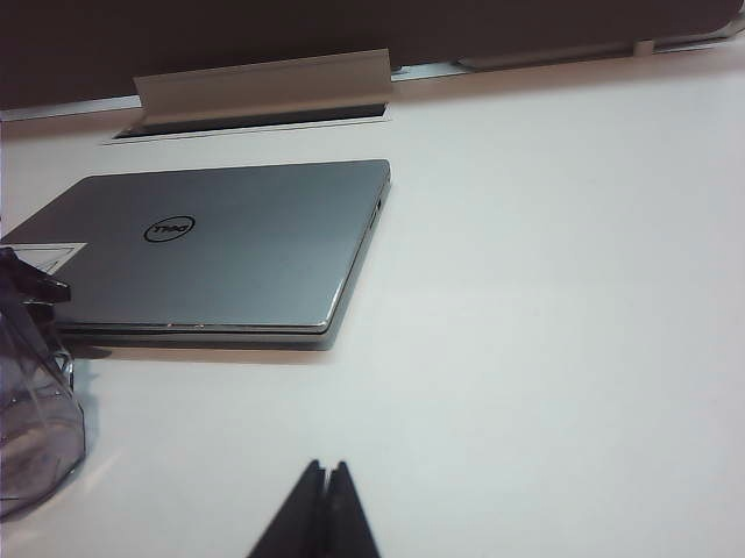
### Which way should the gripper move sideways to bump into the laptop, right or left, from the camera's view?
Left

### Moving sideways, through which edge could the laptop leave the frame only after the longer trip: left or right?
Right

